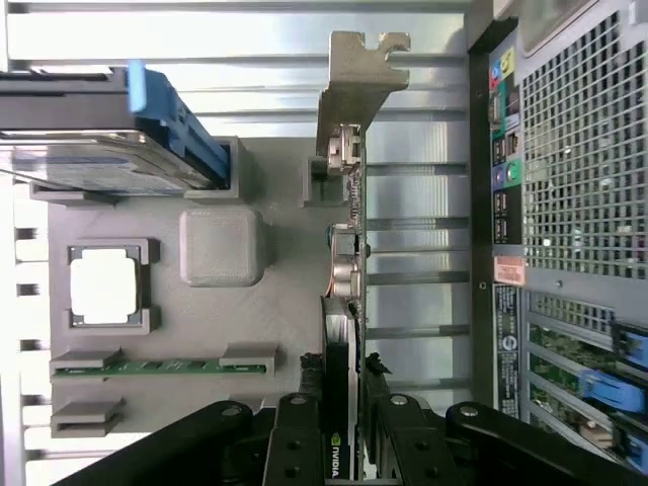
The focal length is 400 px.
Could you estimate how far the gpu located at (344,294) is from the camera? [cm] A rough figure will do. 16 centimetres.
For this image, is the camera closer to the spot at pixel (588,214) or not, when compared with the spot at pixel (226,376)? Yes.
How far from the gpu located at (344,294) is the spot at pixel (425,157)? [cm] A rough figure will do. 17 centimetres.
